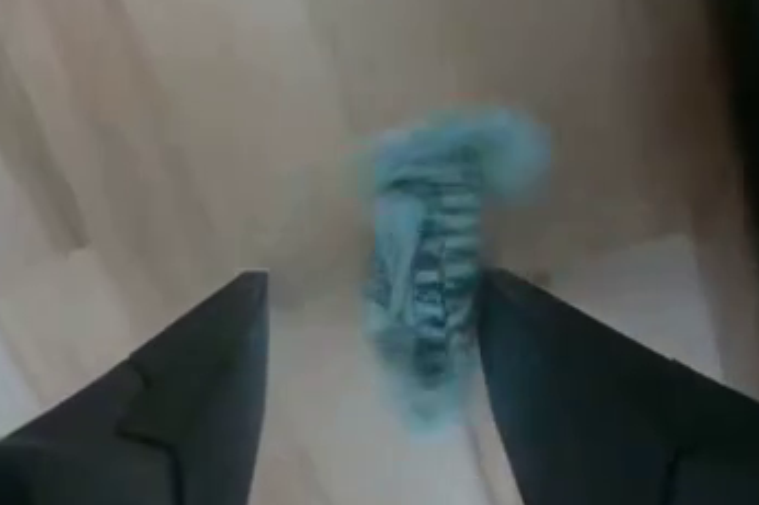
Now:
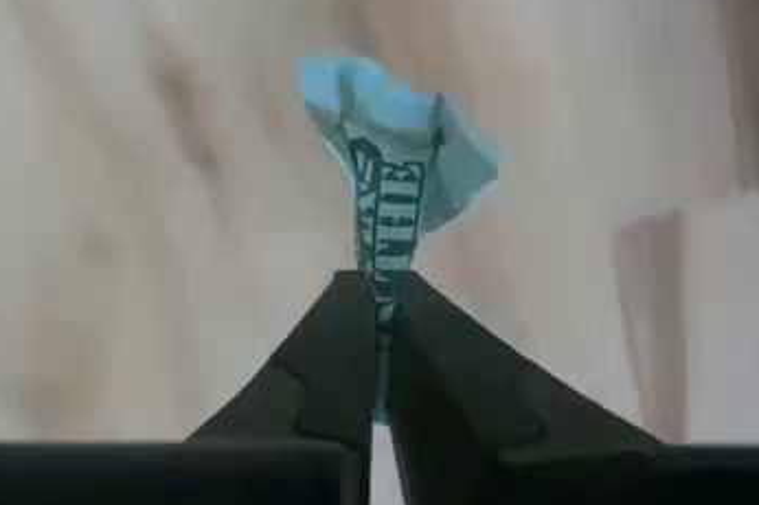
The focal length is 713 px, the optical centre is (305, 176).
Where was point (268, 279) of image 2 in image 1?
out of view
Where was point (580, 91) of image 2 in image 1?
[340, 75]
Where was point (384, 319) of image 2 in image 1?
on the gripper
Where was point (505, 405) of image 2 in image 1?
on the gripper
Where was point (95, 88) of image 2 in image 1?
out of view
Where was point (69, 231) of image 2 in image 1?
out of view
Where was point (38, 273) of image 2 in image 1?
out of view
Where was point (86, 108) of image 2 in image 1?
out of view
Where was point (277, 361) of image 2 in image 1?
on the gripper
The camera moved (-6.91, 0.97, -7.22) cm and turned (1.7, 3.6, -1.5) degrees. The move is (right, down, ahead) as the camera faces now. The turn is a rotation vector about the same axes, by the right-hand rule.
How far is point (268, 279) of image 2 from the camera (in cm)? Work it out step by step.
In image 1: out of view, so can't triangulate
Estimated depth ≈ 18.9 cm
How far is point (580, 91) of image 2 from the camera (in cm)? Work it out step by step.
In image 1: (340, 75)
Lens distortion: small
Without the rotation = (340, 75) rotated by (-1.7, -3.6, 1.5) degrees = (297, 97)
Shift in x = 297 − 580 = -283 px
Pixels from centre = 297 − 305 = -8 px
Depth = (focal length × move right − pixels from centre × move ahead) / shift = (713 × (-6.91) − (-8) × (-7.22)) / (-283) = (-4926.83 − 57.76) / (-283) = -4984.59 / (-283) = 17.6 cm
